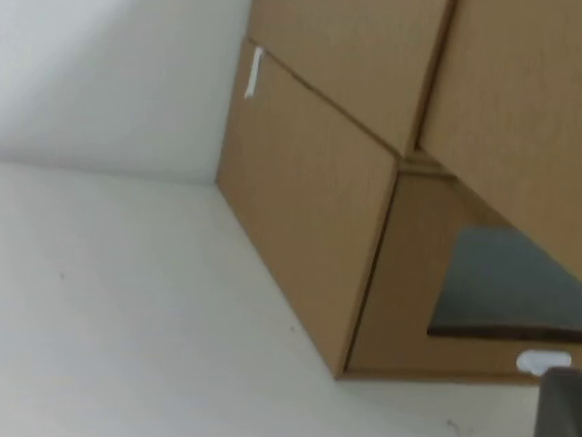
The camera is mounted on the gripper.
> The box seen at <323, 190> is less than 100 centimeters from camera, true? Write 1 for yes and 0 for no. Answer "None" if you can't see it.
1
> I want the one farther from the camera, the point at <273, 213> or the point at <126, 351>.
point at <273, 213>
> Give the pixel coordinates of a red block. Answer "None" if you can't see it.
None
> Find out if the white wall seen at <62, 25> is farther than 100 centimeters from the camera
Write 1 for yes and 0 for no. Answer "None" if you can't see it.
0
